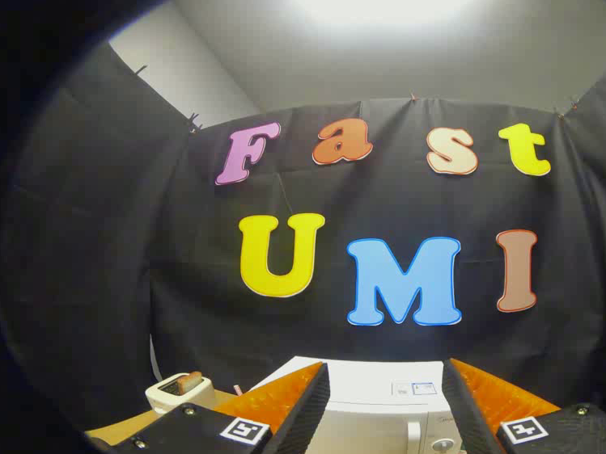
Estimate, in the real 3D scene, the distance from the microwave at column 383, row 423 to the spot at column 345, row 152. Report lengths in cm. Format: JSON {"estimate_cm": 89}
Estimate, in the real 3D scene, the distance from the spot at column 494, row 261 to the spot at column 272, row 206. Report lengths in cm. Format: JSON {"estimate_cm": 73}
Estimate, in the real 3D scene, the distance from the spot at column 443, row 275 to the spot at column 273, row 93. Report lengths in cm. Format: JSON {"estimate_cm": 270}
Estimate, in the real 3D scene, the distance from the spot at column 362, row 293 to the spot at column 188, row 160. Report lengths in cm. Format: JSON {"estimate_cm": 102}
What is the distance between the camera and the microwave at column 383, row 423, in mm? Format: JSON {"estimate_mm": 299}
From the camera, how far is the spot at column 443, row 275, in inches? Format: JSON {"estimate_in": 25}
